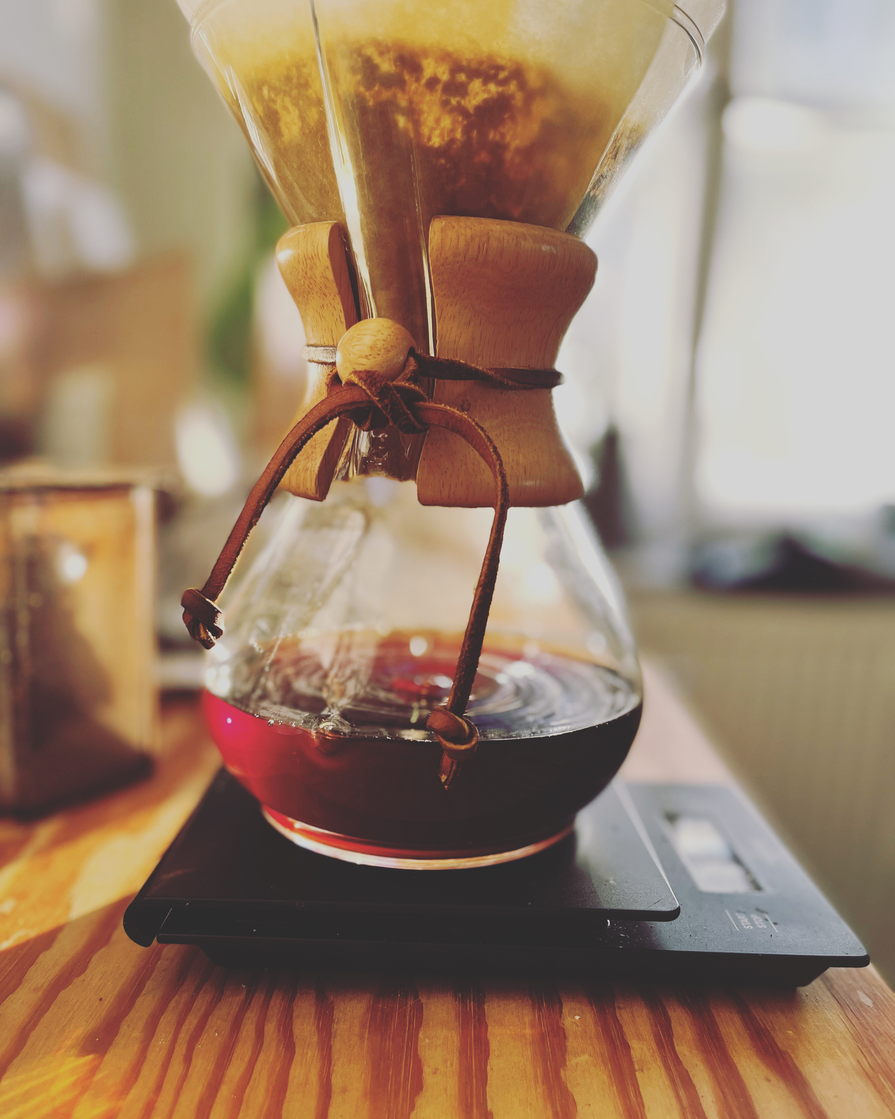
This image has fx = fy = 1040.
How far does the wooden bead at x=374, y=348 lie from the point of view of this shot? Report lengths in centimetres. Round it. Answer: About 27 centimetres.
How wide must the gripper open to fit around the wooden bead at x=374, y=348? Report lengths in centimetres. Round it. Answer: My estimate is 2 centimetres.
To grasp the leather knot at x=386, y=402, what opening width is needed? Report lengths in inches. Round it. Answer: Around 1 inch, I'd say.
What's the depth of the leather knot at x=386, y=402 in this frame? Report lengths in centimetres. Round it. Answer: 27 centimetres from the camera.
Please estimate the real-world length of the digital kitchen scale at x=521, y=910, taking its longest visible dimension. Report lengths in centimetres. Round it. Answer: 19 centimetres or so.
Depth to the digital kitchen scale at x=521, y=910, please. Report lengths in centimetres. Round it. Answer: Roughly 28 centimetres from the viewpoint.
